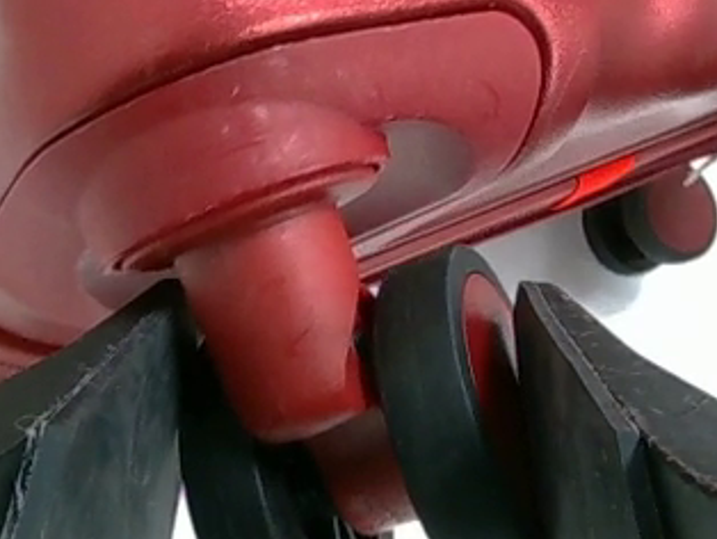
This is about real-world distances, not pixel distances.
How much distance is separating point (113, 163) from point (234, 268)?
2.5 cm

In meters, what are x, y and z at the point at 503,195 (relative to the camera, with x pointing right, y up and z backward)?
(0.038, 0.021, -0.239)

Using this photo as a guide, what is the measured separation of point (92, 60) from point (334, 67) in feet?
0.121

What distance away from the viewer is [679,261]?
0.475 metres

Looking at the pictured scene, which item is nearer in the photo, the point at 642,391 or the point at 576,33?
the point at 642,391

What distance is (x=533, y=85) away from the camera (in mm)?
168

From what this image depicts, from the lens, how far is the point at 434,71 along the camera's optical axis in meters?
0.153

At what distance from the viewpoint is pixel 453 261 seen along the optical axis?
153mm

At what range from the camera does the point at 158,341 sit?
12.5 centimetres

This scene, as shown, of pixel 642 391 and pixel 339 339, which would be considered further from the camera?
pixel 339 339

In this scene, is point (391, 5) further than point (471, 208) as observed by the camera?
No

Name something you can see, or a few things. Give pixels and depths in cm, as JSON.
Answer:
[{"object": "twin-wheel caster", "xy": [446, 409], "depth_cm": 13.6}]

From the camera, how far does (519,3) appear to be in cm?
15.9

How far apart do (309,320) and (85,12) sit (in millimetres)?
58

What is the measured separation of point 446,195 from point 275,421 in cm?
6.7

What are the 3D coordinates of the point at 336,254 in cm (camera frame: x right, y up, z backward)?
(-0.4, 0.3, -15.0)

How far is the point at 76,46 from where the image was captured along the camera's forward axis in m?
0.135

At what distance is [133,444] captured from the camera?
0.114 meters
